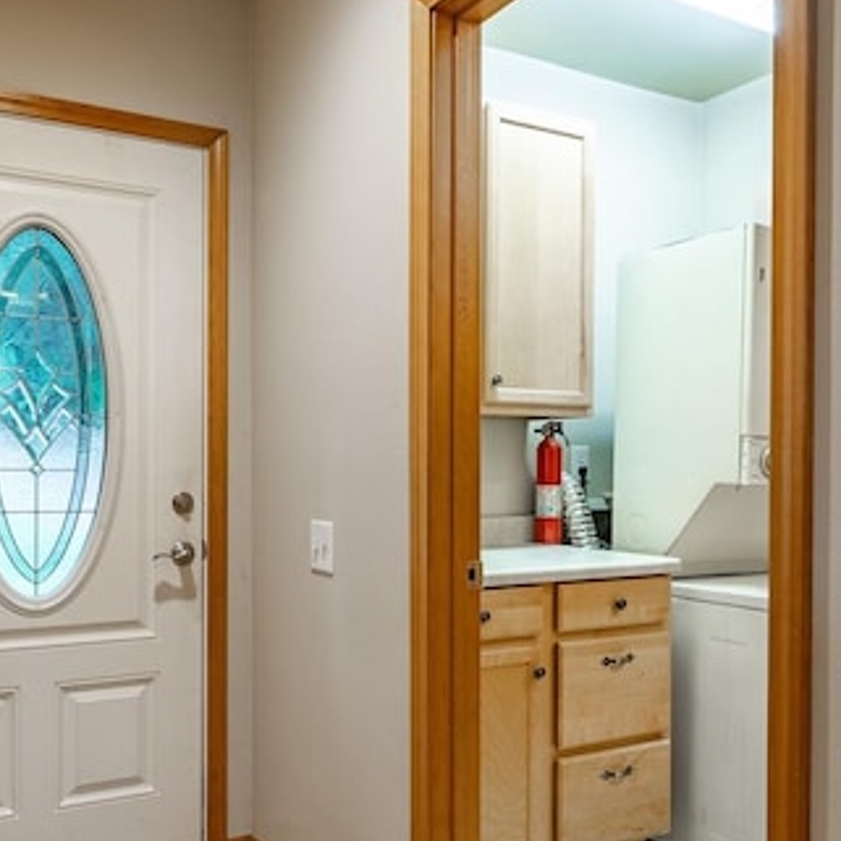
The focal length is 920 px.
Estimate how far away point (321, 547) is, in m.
2.30
